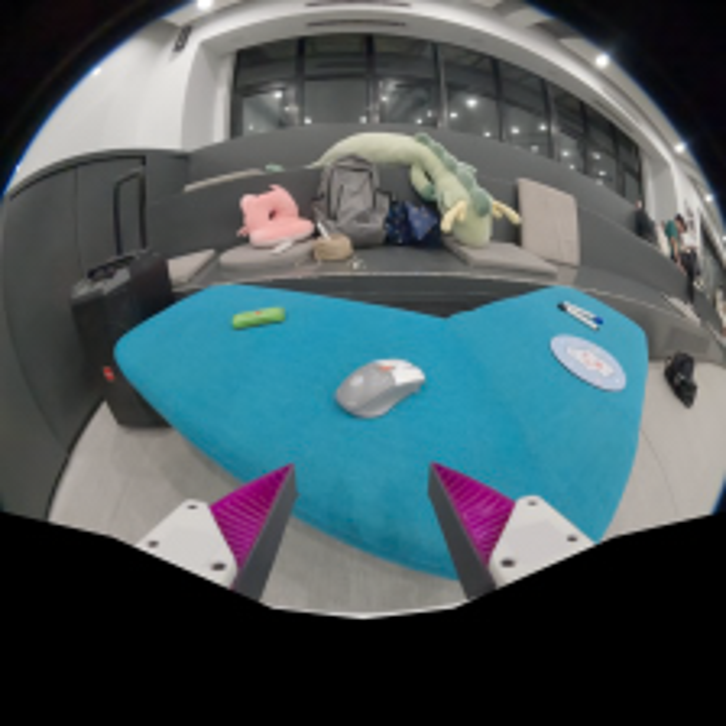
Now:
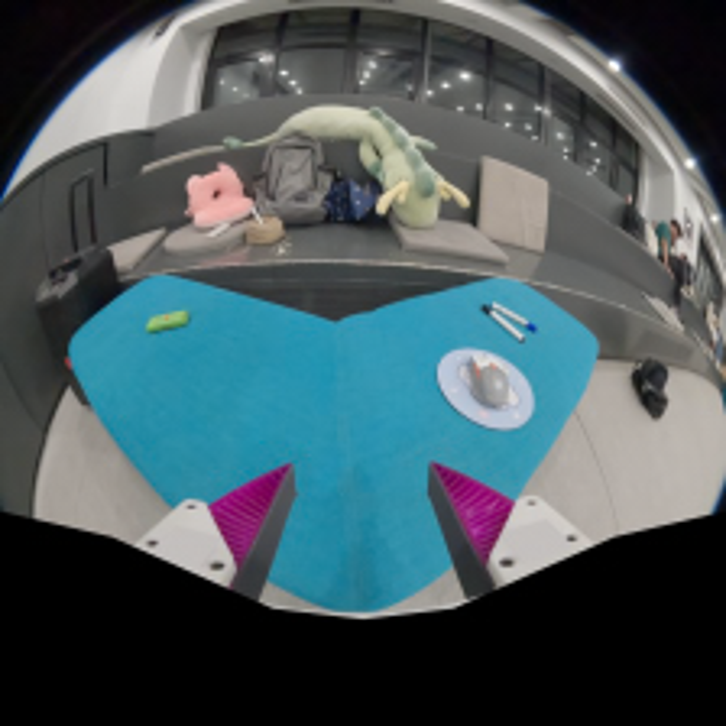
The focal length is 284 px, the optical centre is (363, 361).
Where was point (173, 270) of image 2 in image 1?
[241, 280]
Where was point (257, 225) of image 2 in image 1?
[326, 241]
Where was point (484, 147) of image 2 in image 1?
[514, 170]
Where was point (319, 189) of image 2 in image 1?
[378, 211]
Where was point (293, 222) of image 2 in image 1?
[356, 242]
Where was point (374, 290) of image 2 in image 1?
[451, 301]
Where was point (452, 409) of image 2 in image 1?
[575, 378]
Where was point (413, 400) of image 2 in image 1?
[546, 373]
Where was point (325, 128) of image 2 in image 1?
[375, 153]
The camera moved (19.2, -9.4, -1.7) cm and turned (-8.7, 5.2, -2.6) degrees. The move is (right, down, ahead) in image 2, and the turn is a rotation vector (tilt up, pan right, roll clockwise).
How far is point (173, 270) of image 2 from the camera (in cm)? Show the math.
Match in image 1: (241, 280)
Lens distortion: too large to triangulate
Depth by eye ≈ 77.3 cm
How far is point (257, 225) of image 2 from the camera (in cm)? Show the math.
Match in image 1: (326, 241)
Lens distortion: too large to triangulate
Depth by eye ≈ 91.3 cm
